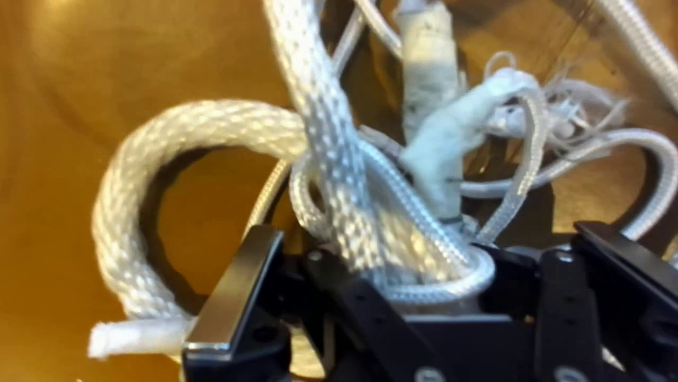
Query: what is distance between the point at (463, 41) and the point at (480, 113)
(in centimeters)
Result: 4 cm
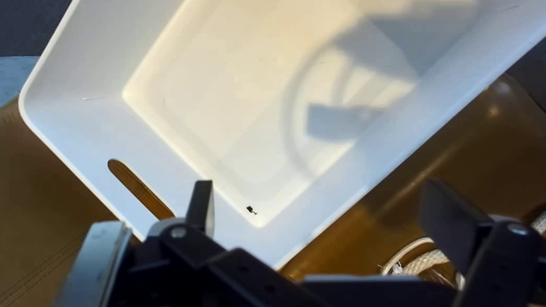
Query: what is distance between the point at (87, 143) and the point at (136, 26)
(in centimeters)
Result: 14 cm
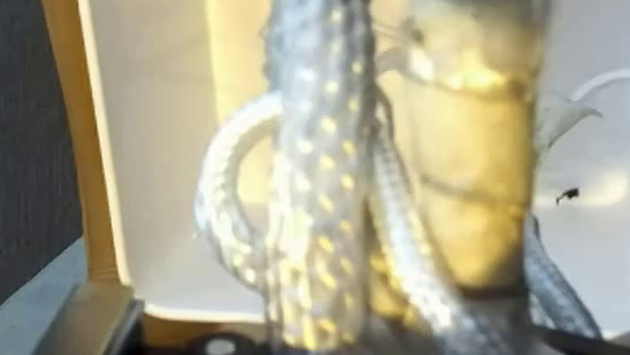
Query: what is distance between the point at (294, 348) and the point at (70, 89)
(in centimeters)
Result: 50 cm
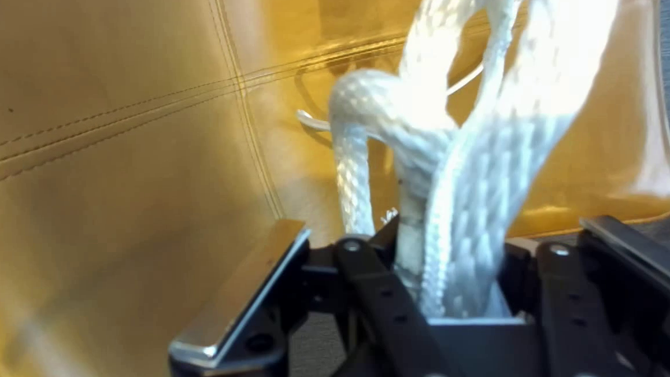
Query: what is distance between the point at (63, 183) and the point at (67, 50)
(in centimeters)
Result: 7 cm
